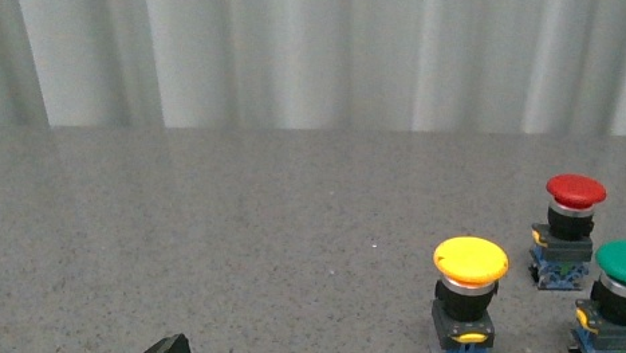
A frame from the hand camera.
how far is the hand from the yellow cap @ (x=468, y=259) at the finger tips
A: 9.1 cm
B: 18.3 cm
B

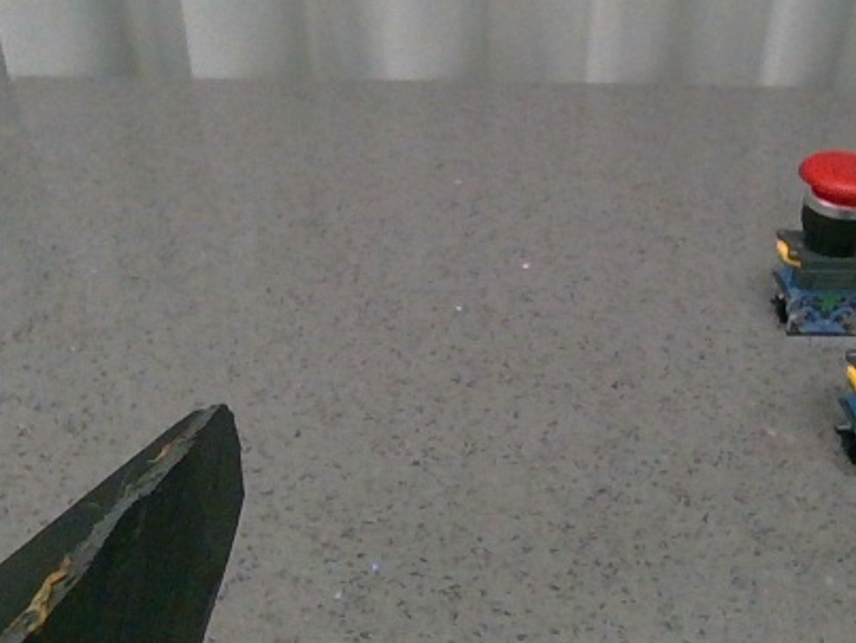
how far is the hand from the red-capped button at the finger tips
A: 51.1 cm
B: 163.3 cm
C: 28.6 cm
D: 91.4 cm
C

